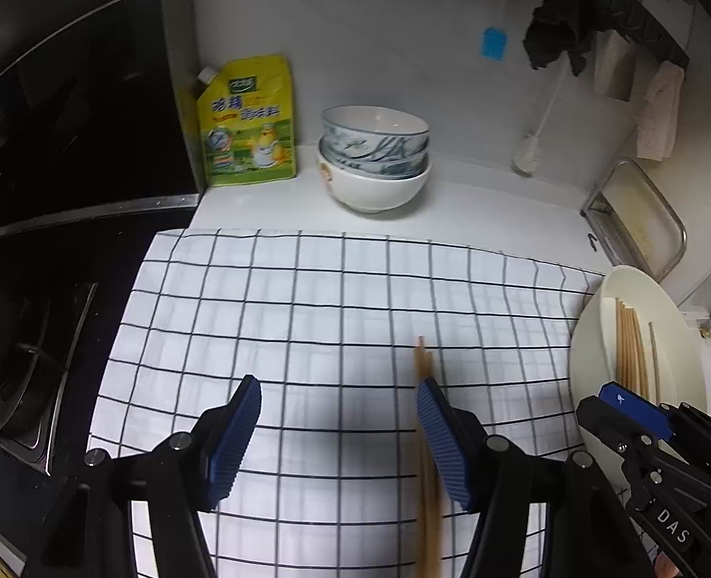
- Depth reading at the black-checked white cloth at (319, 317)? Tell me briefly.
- Looks like 28.8 centimeters.
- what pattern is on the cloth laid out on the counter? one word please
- checked
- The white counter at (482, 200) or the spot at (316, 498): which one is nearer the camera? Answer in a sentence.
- It looks like the spot at (316, 498) is nearer.
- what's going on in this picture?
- a gripper with dark fingers is over a kitchen counter with a cloth, some chopsticks, stacked bowls and a yellow pouch.
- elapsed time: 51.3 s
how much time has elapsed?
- 51.3 seconds have elapsed.
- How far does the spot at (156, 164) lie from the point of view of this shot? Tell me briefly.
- Maybe 31.6 centimeters.
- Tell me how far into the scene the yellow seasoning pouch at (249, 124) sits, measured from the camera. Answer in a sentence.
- I'd estimate 34.7 centimeters.
